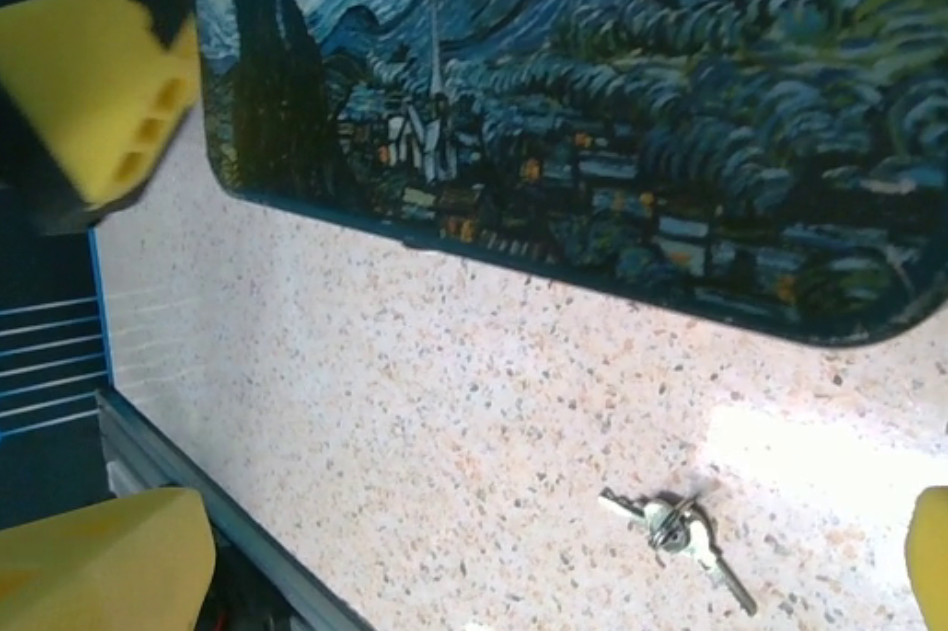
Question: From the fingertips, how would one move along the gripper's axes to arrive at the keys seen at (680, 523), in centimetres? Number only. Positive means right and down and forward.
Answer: 3.2, 6.8, 6.4

